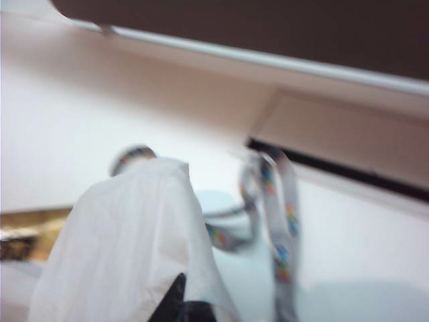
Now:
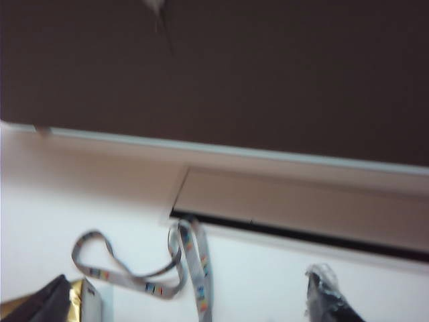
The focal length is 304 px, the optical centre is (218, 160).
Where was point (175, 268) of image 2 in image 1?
[247, 214]
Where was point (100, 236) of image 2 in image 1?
[152, 156]
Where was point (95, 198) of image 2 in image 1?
[154, 110]
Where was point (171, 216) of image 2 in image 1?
[248, 147]
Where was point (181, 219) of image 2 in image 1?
[261, 152]
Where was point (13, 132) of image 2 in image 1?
[73, 28]
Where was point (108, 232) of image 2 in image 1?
[164, 152]
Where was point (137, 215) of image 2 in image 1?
[203, 137]
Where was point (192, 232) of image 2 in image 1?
[276, 171]
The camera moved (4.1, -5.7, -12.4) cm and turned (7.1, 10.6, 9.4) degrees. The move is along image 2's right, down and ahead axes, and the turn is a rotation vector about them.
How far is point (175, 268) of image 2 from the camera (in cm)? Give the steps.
Match in image 1: (247, 214)
Lens distortion: small
With the camera's turn undone = (247, 214) rotated by (-7.1, -10.6, -9.4) degrees = (203, 253)
Parallax in x = 203 - 175 = 28 px
Pixels from centre = 203 - 218 = -15 px
Depth = (focal length · move right - pixels from centre · move ahead) / parallax = (304 · 4.1 - (-15) · (-12.4)) / 28 = (1246.4 - 186) / 28 = 1060.4 / 28 = 37.9 cm
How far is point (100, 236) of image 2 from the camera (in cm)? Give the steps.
Match in image 1: (152, 156)
Lens distortion: small
With the camera's turn undone = (152, 156) rotated by (-7.1, -10.6, -9.4) degrees = (93, 211)
Parallax in y = 211 - 236 = -25 px
Pixels from centre = 211 - 160 = 51 px
Depth = (focal length · move down - pixels from centre · move ahead) / parallax = (304 · (-5.7) - 51 · (-12.4)) / (-25) = (-1732.8 - (-632.4)) / (-25) = -1100.4 / (-25) = 44.0 cm
